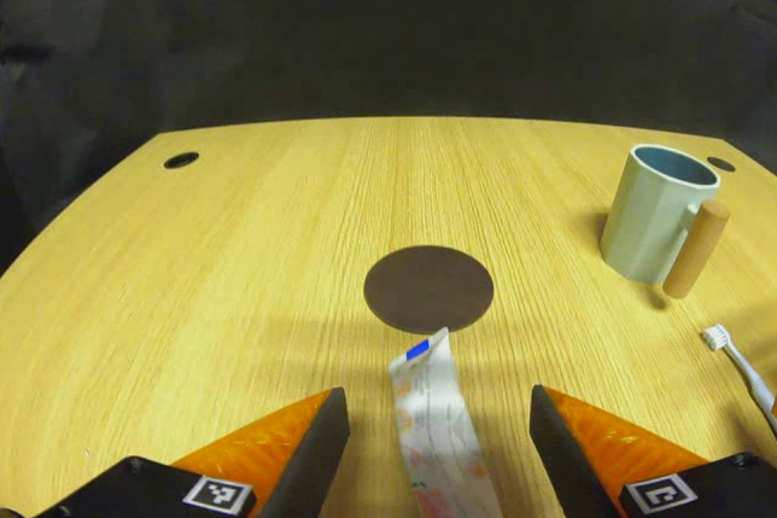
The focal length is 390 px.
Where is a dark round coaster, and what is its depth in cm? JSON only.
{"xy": [430, 289], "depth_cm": 26.0}
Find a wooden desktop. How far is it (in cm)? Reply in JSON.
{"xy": [173, 297], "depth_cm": 23.5}
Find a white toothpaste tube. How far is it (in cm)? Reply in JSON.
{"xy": [447, 463], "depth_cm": 14.4}
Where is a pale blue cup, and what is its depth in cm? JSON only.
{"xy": [655, 210], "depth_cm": 24.3}
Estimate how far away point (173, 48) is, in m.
0.44
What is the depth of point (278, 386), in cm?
18.7
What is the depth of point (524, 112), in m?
0.59
